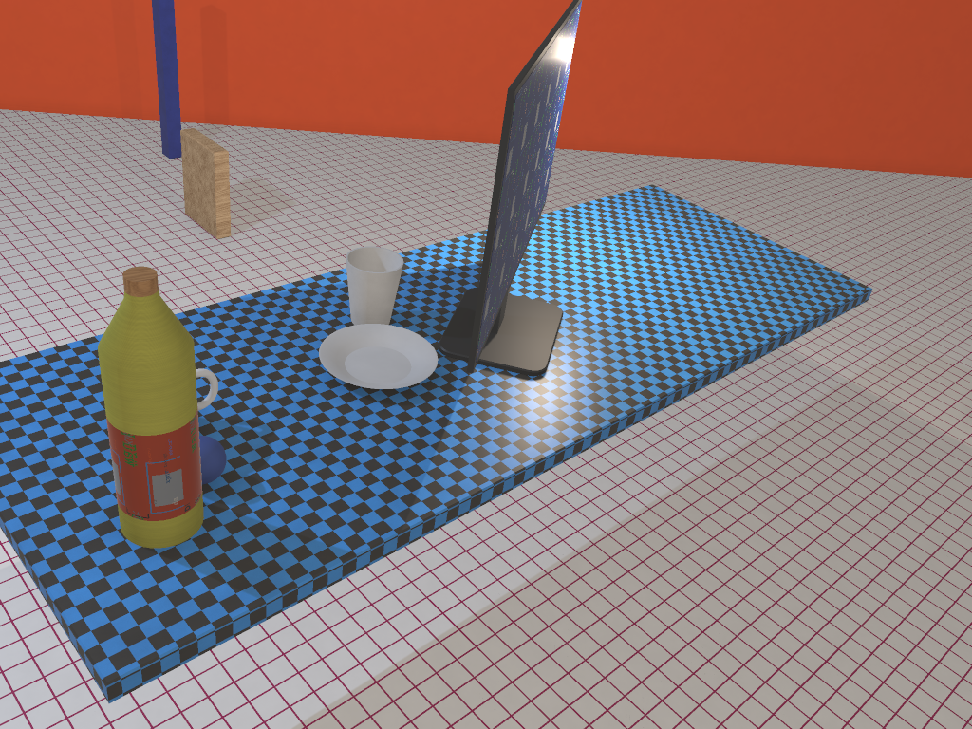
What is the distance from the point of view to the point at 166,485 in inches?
36.09

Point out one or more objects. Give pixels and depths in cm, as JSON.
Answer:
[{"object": "bottle", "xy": [152, 416], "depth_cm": 86.4}, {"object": "cup", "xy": [372, 287], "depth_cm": 132.8}]

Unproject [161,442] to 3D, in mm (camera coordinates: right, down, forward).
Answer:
(-322, 78, 885)

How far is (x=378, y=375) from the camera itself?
50.21 inches

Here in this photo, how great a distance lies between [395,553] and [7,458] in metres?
0.90

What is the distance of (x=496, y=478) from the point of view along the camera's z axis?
1128mm

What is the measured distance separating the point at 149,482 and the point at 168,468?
25mm

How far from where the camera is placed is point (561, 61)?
4.316 ft

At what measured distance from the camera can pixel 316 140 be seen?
12.019ft

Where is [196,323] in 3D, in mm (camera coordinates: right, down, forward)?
(-434, -62, 1332)

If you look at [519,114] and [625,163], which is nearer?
[519,114]

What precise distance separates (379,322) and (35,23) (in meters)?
2.77

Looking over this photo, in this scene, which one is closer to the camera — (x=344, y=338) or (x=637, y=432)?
(x=344, y=338)

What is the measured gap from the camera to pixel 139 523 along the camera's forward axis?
3.085ft

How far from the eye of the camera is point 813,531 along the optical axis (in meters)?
2.05

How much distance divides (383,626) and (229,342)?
659mm

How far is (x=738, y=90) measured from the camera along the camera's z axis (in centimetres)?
395.8

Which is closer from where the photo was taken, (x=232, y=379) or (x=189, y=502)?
(x=189, y=502)
